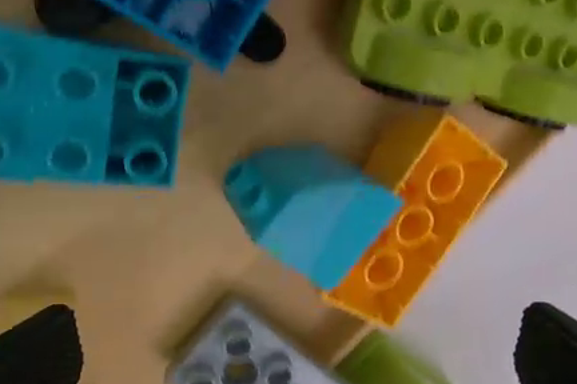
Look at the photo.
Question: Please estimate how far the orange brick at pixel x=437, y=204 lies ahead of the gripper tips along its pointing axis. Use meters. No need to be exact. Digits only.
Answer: 0.07

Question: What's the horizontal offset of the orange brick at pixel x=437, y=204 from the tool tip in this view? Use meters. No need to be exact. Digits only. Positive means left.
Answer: -0.04

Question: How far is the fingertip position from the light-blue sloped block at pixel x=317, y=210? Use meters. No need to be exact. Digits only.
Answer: 0.04

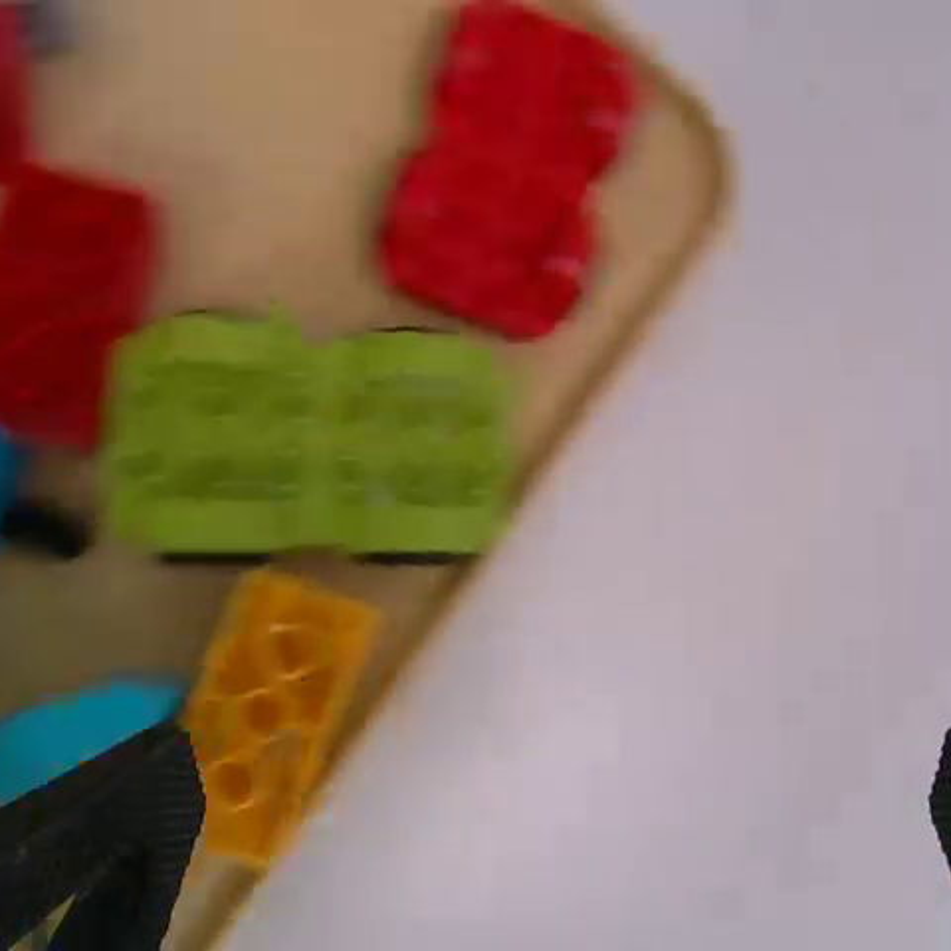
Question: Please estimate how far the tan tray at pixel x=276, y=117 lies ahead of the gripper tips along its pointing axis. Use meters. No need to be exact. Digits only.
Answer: 0.18

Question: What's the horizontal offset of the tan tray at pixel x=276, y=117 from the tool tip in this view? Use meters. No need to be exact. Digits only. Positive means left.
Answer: 0.09

